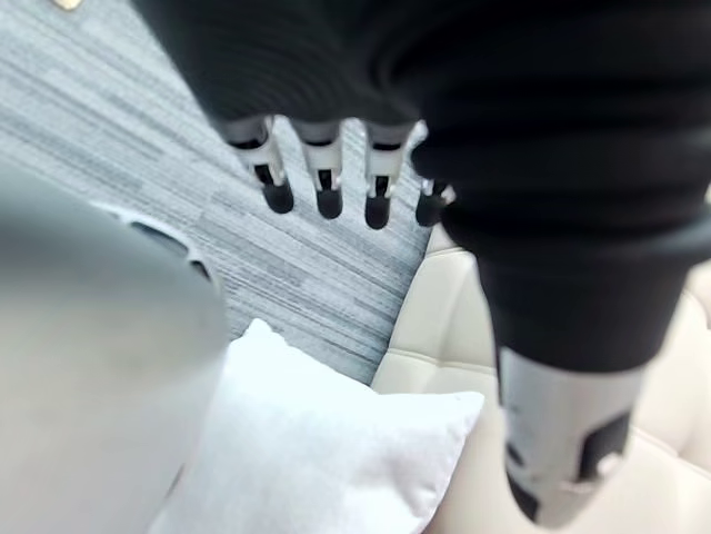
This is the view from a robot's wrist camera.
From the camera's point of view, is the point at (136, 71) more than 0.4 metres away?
yes
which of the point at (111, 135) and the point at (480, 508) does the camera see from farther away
the point at (111, 135)
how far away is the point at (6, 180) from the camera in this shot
0.131 metres
